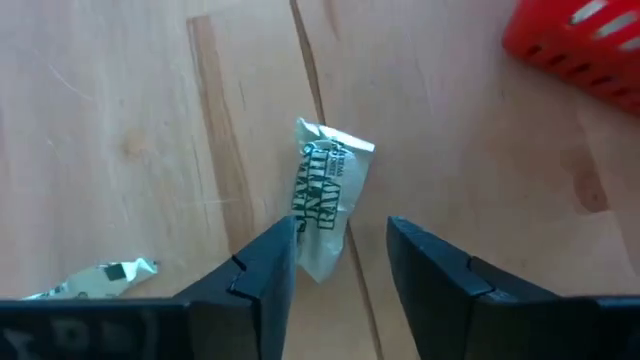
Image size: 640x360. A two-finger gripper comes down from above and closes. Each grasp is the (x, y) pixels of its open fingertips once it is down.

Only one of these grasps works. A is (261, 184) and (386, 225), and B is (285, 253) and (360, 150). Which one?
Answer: A

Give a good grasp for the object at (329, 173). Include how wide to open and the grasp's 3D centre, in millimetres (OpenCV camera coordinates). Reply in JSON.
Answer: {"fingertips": [[265, 181], [384, 223]], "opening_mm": 46, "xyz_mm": [2, 9, 117]}

